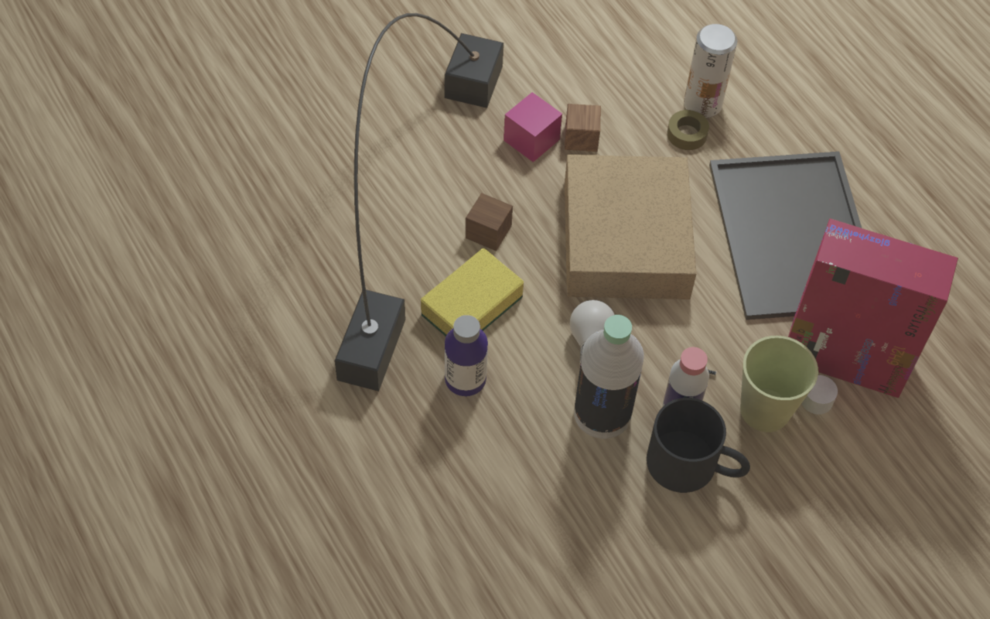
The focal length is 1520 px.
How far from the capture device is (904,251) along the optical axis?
66.60 inches

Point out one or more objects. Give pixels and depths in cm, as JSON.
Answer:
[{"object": "bottle", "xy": [687, 376], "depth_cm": 172.9}, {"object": "tray", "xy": [779, 223], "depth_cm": 197.2}]

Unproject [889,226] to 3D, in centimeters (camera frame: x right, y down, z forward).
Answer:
(51.3, -10.8, 197.8)

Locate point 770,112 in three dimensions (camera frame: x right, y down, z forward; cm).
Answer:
(37.6, -26.9, 207.7)

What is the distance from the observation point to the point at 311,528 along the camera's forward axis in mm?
1724

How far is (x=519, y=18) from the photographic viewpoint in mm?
2159

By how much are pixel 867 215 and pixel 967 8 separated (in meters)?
0.421

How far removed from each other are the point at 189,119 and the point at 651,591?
0.887 meters

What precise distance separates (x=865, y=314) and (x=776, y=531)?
0.267 metres

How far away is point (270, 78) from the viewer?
208.5 cm

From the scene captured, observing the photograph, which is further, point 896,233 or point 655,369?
point 896,233

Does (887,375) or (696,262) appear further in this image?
(696,262)

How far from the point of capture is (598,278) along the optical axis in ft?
6.132

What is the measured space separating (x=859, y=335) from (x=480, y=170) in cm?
54.8

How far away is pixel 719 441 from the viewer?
1742 millimetres

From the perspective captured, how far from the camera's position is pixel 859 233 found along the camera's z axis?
5.590 ft

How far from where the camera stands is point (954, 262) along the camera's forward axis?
5.530 feet
